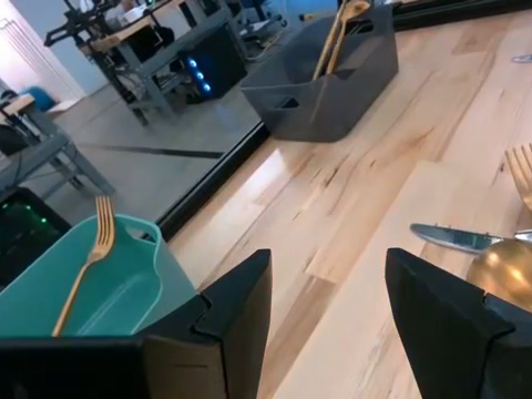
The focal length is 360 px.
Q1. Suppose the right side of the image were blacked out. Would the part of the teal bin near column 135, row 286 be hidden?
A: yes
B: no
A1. B

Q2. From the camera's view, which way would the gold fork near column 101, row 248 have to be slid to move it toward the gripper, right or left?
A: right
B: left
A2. A

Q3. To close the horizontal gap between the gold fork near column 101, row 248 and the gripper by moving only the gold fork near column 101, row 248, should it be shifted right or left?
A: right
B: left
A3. A

